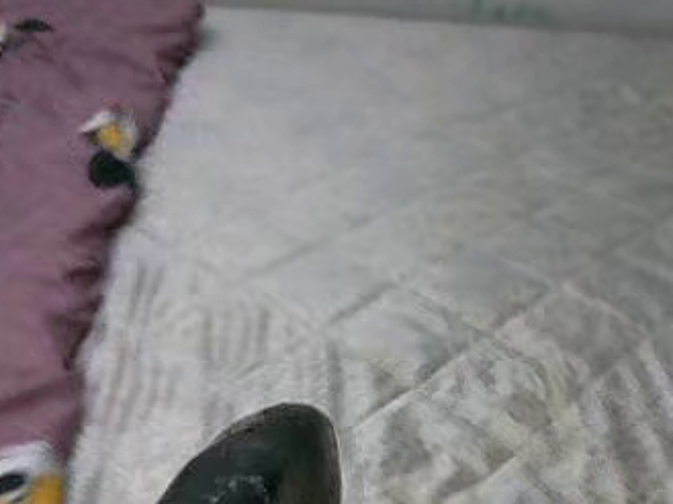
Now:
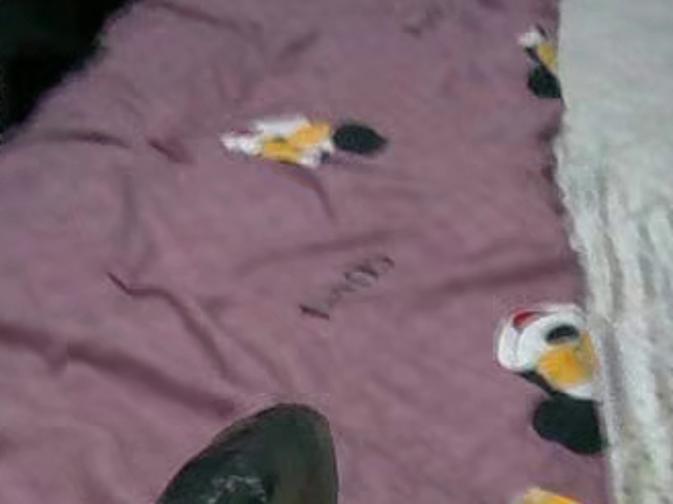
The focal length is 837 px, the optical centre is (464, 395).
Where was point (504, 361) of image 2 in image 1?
out of view
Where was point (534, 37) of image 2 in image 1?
[102, 120]
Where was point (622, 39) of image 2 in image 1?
[241, 107]
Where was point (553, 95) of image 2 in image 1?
[116, 182]
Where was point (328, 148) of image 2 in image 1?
out of view
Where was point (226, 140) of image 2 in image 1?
out of view
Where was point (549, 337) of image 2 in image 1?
out of view
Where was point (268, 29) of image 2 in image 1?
out of view
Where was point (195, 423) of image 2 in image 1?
out of view
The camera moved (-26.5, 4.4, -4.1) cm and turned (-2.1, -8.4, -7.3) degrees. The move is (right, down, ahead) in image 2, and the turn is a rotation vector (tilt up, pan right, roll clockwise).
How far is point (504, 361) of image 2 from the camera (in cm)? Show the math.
Same point in image 1: out of view, so can't triangulate
Depth ≈ 54.1 cm
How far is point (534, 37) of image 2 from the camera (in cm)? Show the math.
Same point in image 1: (102, 120)
Lens distortion: small
Without the rotation = (102, 120) rotated by (2.1, 8.4, 7.3) degrees = (274, 65)
Shift in x = 274 − 534 = -260 px
Pixels from centre = 274 − 464 = -190 px
Depth = (focal length × move right − pixels from centre × move ahead) ÷ shift = (837 × (-26.5) − (-190) × (-4.1)) ÷ (-260) = (-22180.5 − 779) ÷ (-260) = -22959.5 ÷ (-260) = 88.3 cm
